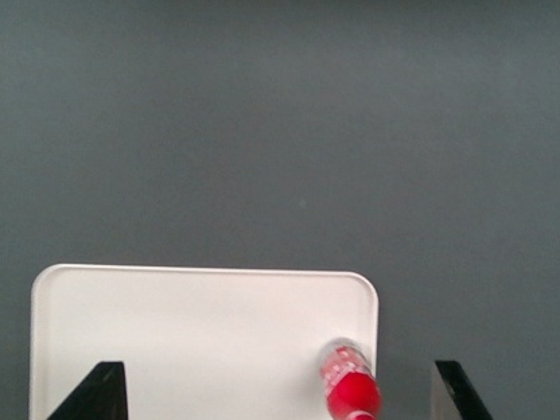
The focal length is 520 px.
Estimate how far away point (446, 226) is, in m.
0.59
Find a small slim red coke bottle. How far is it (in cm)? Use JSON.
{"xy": [352, 393], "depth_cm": 45.3}
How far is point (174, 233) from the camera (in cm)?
57.8
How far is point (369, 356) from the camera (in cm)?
58.8
